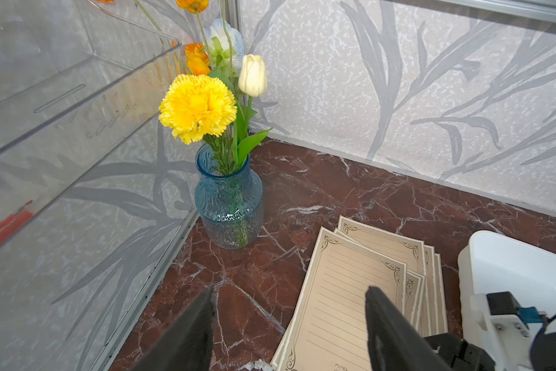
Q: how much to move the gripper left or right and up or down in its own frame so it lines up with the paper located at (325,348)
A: It's 5.7 centimeters to the right and 33.1 centimeters down in the gripper's frame.
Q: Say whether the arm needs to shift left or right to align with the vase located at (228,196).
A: Left, judging by the image.
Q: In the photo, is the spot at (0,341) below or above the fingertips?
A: In the photo, the spot at (0,341) is below the fingertips.
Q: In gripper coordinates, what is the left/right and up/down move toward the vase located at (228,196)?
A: The alignment correction needed for the vase located at (228,196) in gripper coordinates is 9.9 centimeters to the left and 11.9 centimeters down.
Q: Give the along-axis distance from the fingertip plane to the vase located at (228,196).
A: Estimated 24.9 centimeters.
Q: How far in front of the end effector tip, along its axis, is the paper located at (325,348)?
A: Estimated 15.2 centimeters.
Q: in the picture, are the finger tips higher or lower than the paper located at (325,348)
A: In the picture, the finger tips appear higher than the paper located at (325,348).
